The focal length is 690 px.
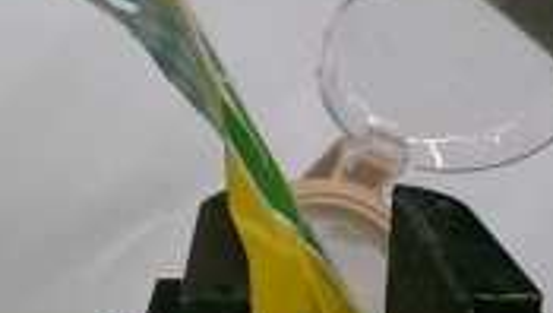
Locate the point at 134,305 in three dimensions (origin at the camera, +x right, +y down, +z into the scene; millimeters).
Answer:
(-62, 64, 290)

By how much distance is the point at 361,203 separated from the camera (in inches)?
9.39

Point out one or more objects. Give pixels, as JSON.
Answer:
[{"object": "clear lid", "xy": [459, 49]}]

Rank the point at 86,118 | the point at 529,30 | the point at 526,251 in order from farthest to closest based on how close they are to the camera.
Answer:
the point at 526,251, the point at 86,118, the point at 529,30

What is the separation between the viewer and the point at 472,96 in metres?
0.219

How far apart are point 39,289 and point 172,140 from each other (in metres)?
0.095

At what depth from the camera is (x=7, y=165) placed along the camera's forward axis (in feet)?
0.986

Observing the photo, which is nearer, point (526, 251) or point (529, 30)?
point (529, 30)

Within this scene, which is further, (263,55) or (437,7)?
(263,55)

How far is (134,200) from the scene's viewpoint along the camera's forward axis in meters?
0.312

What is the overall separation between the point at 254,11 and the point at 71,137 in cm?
12.7

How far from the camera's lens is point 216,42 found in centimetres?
36.6

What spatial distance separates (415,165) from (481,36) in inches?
1.95

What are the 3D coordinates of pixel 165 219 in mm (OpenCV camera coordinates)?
(-51, 29, 313)

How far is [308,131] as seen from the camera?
0.360 m

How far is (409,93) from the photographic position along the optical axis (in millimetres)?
223

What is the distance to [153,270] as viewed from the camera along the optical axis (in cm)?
30.0

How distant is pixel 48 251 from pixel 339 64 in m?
0.155
